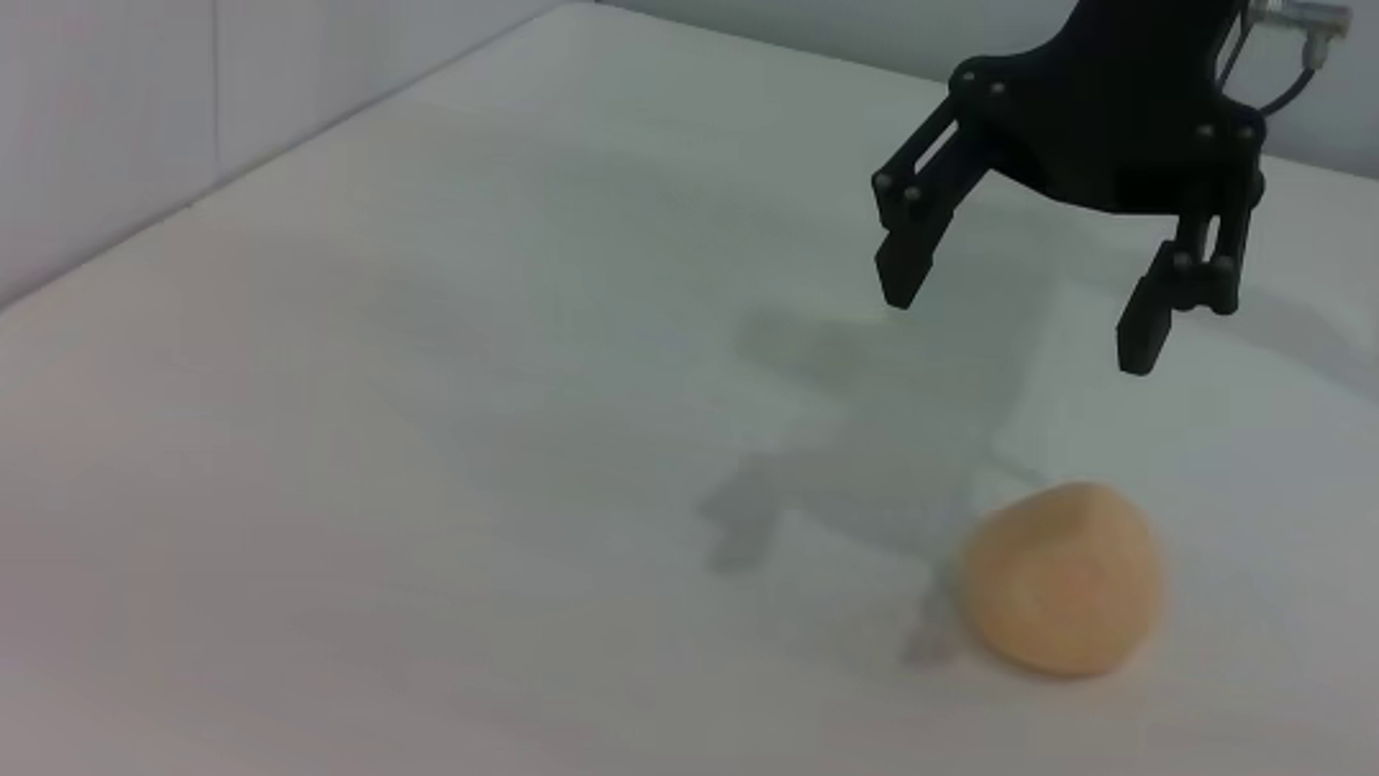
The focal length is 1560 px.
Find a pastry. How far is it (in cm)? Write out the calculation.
Pixel: (1065, 577)
Edges: (954, 580), (1164, 580)
Apparent size = 1164 - 954 = 210 px
True size ~ 6.2 cm
Distance from the camera = focal length * true size / apparent size = 1560 * 6.2 / 210 = 46.1 cm
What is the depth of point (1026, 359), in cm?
63.2
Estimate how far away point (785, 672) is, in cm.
43.8
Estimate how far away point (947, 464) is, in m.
0.550
